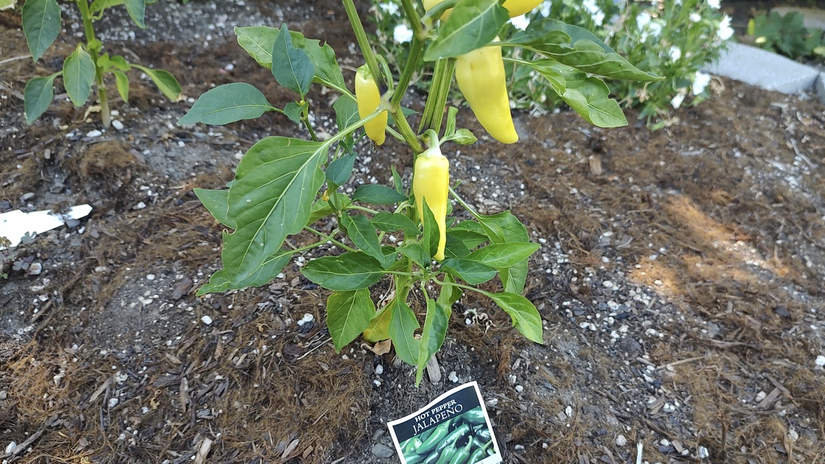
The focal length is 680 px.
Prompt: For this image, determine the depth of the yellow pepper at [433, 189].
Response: 57.3 centimeters

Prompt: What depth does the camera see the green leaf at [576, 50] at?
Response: 48.3 centimeters

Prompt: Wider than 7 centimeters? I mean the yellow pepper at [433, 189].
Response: nope

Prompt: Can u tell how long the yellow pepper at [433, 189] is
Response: 10.1 centimeters

